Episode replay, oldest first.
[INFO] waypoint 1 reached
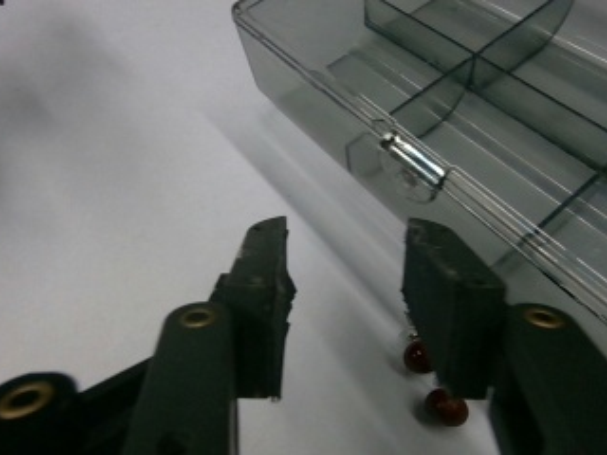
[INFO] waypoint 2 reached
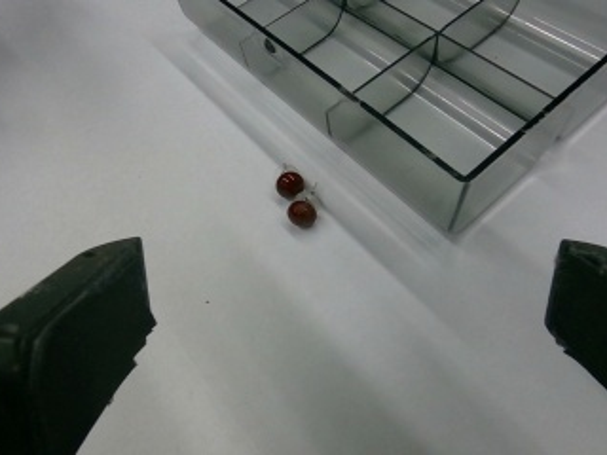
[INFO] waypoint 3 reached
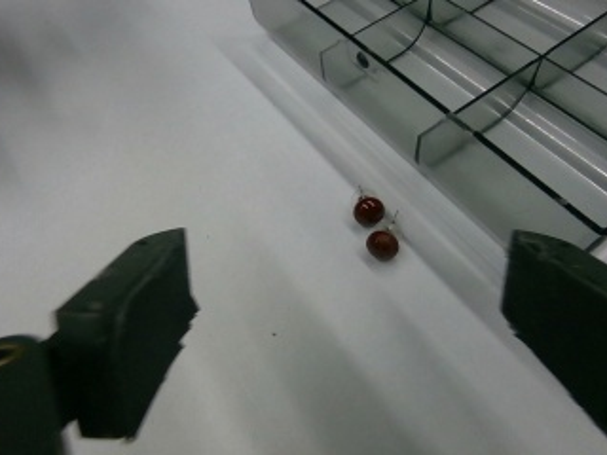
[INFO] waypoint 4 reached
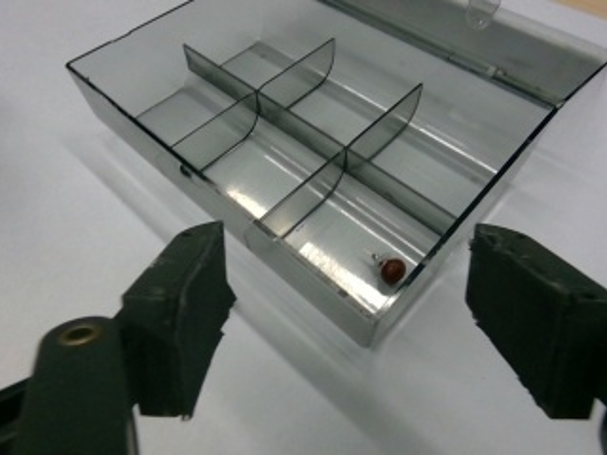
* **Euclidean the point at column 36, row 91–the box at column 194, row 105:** 10.1 cm
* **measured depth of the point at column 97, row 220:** 19.9 cm
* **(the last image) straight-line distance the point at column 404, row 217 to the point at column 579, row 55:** 17.5 cm
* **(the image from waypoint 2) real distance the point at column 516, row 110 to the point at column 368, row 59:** 7.4 cm
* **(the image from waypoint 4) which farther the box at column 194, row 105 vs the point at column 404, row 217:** the box at column 194, row 105
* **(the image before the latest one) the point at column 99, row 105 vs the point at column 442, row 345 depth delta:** 8.0 cm
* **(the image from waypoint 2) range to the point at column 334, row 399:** 13.2 cm
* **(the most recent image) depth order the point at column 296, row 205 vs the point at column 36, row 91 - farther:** the point at column 36, row 91
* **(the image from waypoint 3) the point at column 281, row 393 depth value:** 13.1 cm
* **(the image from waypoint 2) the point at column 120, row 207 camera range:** 18.2 cm
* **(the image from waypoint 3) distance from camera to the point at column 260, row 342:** 14.0 cm
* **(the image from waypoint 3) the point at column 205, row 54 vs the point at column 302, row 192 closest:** the point at column 302, row 192
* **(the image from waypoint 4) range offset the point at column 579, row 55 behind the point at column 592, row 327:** 18.8 cm
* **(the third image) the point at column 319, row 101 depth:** 19.1 cm
